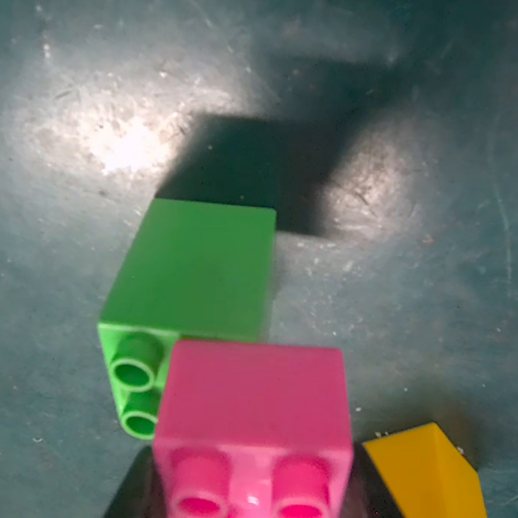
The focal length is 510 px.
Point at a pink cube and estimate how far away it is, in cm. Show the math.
Position in the image: (254, 434)
Edges: (153, 452), (351, 463)
Apparent size = sqrt((351 - 153)^2 + (463 - 452)^2) = 198 px
Real size ≈ 3.2 cm
Depth = focal length * real size / apparent size = 510 * 3.2 / 198 = 8.2 cm
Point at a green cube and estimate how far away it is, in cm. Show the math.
Position in the image: (194, 277)
Edges: (101, 314), (264, 328)
Apparent size = sqrt((264 - 101)^2 + (328 - 314)^2) = 164 px
Real size ≈ 3.3 cm
Depth = focal length * real size / apparent size = 510 * 3.3 / 164 = 10.3 cm
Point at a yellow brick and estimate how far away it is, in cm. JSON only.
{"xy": [431, 477], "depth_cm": 15.2}
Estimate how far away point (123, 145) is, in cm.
12.5
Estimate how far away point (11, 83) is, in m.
0.12
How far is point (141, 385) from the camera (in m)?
0.10
